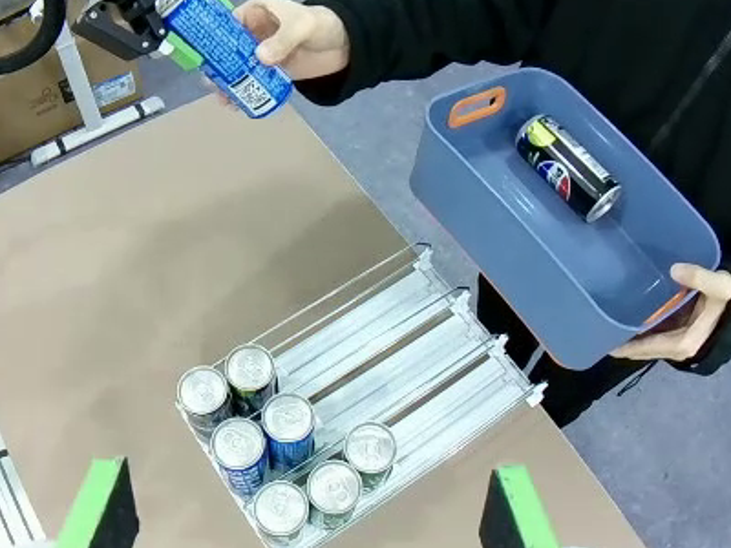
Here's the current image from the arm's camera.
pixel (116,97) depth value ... 207.6 cm.
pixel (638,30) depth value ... 60.4 cm.
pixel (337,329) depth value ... 82.0 cm.
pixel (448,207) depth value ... 61.8 cm.
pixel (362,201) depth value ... 93.0 cm.
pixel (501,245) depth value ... 58.0 cm.
